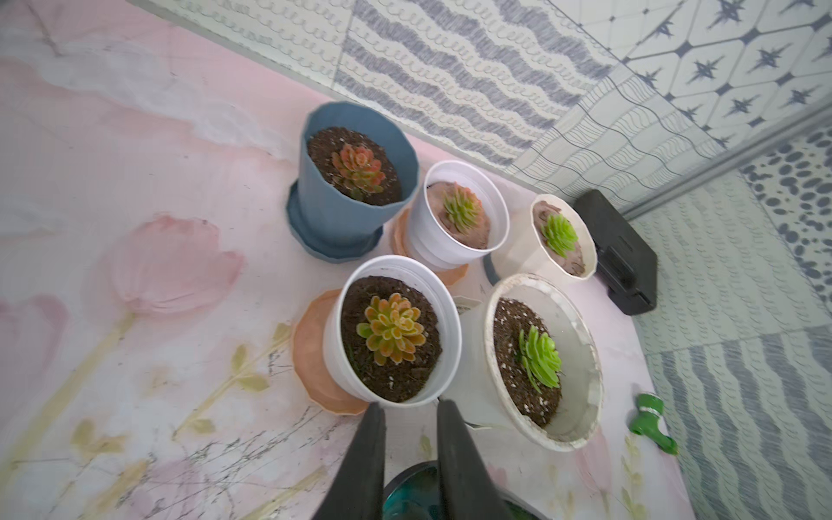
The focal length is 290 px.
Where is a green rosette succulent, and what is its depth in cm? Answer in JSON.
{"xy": [538, 354], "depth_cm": 32.4}
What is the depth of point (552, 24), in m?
0.440
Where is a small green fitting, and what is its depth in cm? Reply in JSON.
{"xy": [651, 407], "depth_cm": 53.9}
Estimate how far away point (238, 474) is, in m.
0.266
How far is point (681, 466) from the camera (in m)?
0.606
